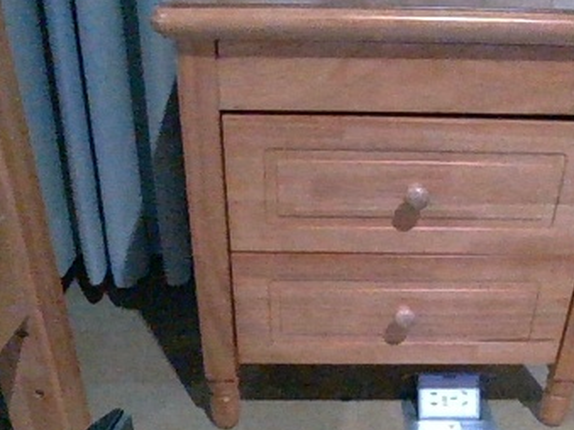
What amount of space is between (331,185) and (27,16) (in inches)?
19.75

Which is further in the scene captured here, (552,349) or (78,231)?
(78,231)

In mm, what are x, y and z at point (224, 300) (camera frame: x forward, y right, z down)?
(720, -65, 91)

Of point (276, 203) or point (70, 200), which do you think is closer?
point (276, 203)

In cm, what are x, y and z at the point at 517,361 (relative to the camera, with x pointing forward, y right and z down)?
(73.9, 26.3, 16.6)

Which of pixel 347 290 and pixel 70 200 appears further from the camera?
pixel 70 200

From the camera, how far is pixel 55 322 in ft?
2.09

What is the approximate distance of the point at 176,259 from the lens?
1.06 metres

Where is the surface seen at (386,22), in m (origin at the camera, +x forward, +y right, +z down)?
(0.587, 0.085, -0.160)

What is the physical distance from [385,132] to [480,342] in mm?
268

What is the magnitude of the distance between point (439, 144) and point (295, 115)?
0.14 m

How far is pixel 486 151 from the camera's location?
64.2 cm

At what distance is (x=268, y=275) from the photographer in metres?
0.71

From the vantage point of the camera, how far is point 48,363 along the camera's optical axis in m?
0.63

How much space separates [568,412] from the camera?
802 millimetres

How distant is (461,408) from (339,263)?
278 mm

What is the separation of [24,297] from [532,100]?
48.5cm

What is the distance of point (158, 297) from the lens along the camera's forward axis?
1125 millimetres

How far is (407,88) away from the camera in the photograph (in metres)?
0.62

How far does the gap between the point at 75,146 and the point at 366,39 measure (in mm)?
548

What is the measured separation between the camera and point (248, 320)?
28.90 inches
